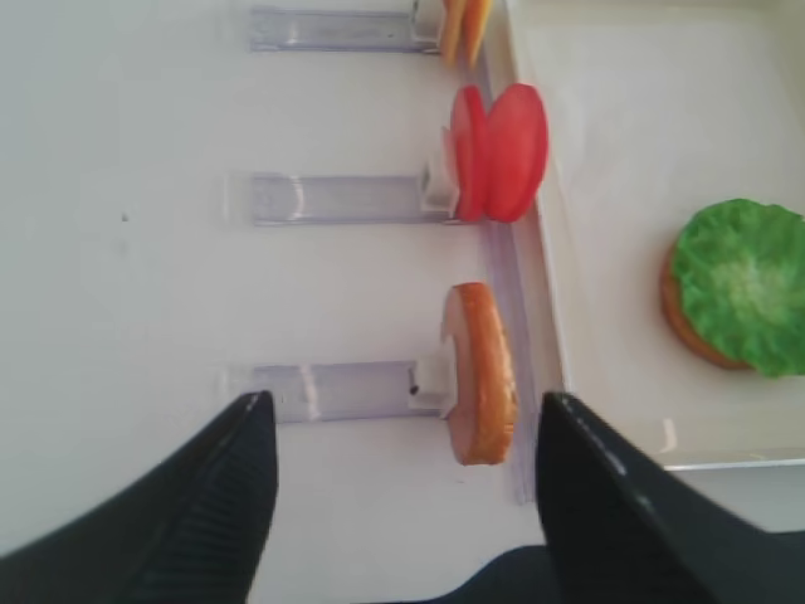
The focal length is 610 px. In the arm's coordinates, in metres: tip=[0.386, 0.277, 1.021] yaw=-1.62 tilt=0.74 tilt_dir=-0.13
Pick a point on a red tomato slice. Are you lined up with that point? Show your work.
Red tomato slice: at (516, 122)
Going straight down, the gripper lands at: (372, 475)
Gap right in the image ≈ 0.081 m
Gap up in the image ≈ 0.190 m
Image right, in the arm's axes = (cos(yaw), sin(yaw)) = (cos(-1.62), sin(-1.62)) = (-0.049, -0.999)
Image up, in the arm's axes = (-sin(yaw), cos(yaw)) = (0.999, -0.049)
Move = gap right × image right + gap up × image up = 0.081 × (-0.049, -0.999) + 0.190 × (0.999, -0.049) = (0.186, -0.090) m
New position = tip + move = (0.386, 0.277) + (0.186, -0.090) = (0.572, 0.187) m
Distance to move = √(0.186² + (-0.090)²) = 0.207 m
Lined up (within 0.02 m)? 0.207 ≥ 0.02, so no
